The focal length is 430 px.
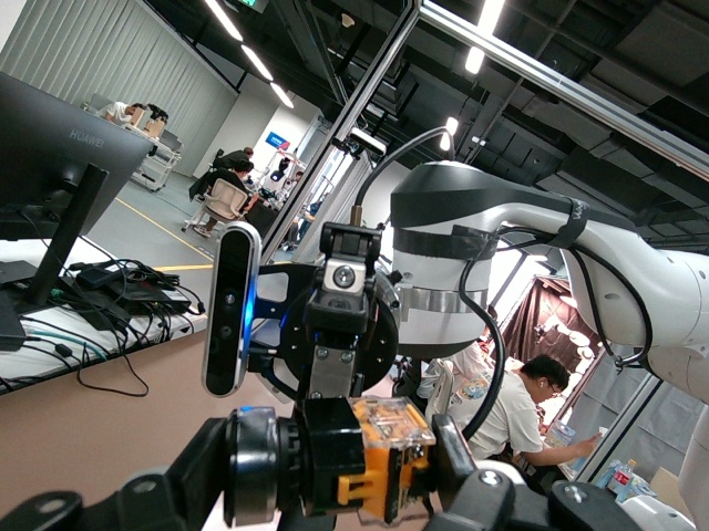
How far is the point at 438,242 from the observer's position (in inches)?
14.08

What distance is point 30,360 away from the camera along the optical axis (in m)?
0.766

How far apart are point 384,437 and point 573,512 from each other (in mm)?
59

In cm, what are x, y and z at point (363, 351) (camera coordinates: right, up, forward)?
(0.4, -4.8, 25.3)

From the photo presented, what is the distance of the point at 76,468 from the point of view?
62.6cm

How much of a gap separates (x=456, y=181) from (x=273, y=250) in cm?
101.3

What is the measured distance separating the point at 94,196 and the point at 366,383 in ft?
2.915

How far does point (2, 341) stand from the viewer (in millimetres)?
746

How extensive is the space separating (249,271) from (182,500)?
13.9 cm

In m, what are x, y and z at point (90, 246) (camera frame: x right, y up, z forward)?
(-0.807, 0.073, 1.285)

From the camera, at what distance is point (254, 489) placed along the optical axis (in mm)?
123

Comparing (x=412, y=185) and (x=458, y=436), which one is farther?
(x=412, y=185)

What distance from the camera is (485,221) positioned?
35.5 centimetres

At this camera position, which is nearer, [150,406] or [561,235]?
[561,235]

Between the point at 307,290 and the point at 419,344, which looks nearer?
the point at 307,290

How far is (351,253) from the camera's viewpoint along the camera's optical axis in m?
0.226

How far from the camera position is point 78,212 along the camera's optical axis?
2.938 ft
